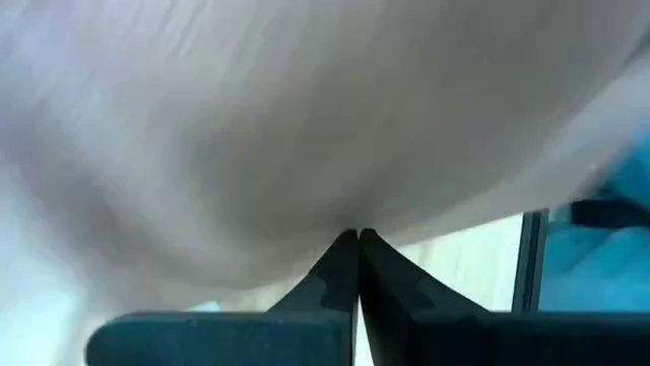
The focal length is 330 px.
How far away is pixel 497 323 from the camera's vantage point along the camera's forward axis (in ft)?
0.113

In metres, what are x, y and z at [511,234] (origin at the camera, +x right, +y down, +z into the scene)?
(0.141, 0.037, 0.252)

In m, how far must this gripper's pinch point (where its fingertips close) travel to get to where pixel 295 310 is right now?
0.054

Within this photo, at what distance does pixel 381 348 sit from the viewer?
0.077m

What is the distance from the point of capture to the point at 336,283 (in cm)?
6.8

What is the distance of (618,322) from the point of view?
0.114ft

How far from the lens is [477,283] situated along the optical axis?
24.2 cm

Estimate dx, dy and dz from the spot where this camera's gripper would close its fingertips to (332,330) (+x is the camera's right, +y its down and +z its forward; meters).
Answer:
(-0.010, -0.004, -0.075)

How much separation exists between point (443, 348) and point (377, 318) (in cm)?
3.5

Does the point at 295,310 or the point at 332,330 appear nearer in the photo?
the point at 332,330

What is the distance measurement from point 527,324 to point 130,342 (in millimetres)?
43

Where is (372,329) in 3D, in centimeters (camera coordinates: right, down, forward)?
(1.1, 3.7, 8.4)

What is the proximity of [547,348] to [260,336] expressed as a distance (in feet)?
0.103

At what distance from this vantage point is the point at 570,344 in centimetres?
3.5

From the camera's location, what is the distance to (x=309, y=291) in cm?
6.5

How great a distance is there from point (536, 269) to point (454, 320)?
25.7cm

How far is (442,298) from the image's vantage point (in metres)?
0.062

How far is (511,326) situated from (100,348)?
0.146 feet

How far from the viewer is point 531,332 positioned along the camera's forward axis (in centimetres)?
3.5

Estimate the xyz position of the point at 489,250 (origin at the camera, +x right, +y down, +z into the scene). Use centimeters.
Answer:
(12.2, 4.9, 24.8)
